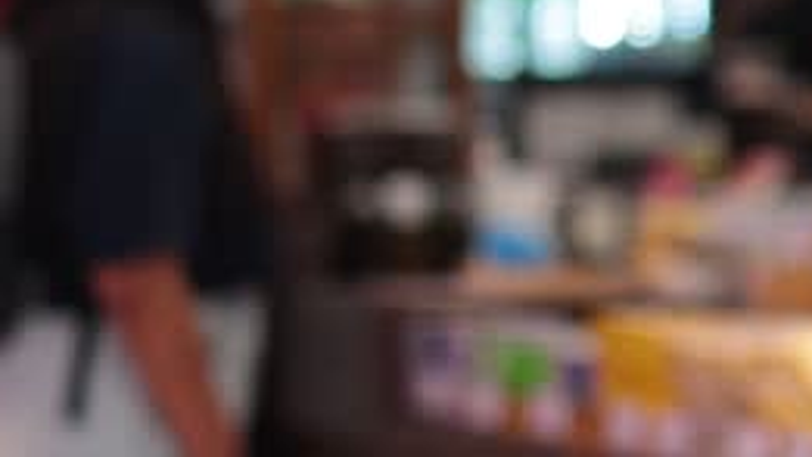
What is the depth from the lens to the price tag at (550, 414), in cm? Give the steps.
Opposite edges: (545, 387), (545, 442)
True size parallel to the image plane ≈ 8.2 cm
Size in pixels = 442 − 387 = 55 px
Focal length ≈ 3030 px
Distance = focal length × true size ÷ size in pixels = 3030 × 8.2 ÷ 55 = 451.7 cm
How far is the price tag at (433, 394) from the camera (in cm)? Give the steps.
Opposite edges: (406, 394), (462, 394)
True size parallel to the image plane ≈ 9.2 cm
Size in pixels = 462 − 406 = 56 px
Distance = focal length × true size ÷ size in pixels = 3030 × 9.2 ÷ 56 = 497.8 cm
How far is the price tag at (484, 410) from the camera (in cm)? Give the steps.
Opposite edges: (485, 381), (485, 433)
True size parallel to the image plane ≈ 8.3 cm
Size in pixels = 433 − 381 = 52 px
Distance = focal length × true size ÷ size in pixels = 3030 × 8.3 ÷ 52 = 483.6 cm
